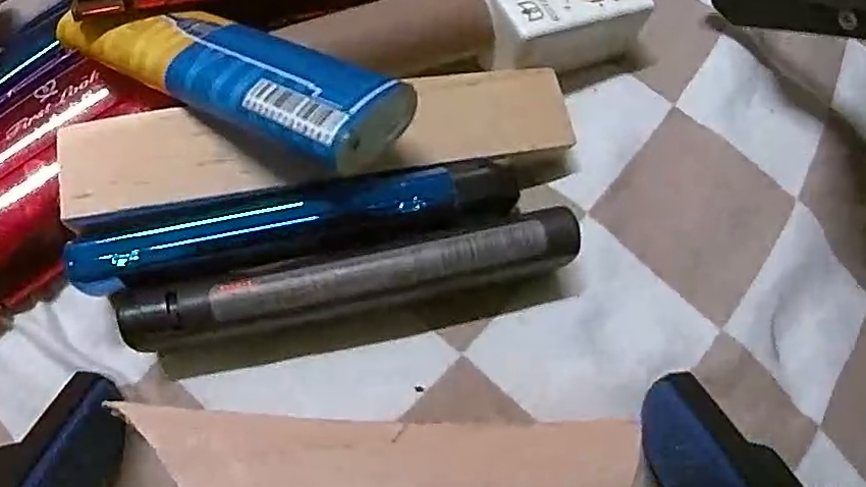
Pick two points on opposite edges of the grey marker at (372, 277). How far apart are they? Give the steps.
True size ≈ 7.9 cm
Opposite edges: (118, 329), (580, 235)
Size in pixels = √((580 - 118)² + (329 - 235)²) = 471 px
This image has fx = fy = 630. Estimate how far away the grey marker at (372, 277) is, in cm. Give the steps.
Distance from the camera = focal length · true size / size in pixels = 630 · 7.9 / 471 = 10.6 cm
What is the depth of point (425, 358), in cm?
11.0
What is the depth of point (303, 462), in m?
0.093
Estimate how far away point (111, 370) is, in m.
0.106
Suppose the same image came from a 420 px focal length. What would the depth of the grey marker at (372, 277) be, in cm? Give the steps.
Distance from the camera = focal length · true size / size in pixels = 420 · 7.9 / 471 = 7.0 cm
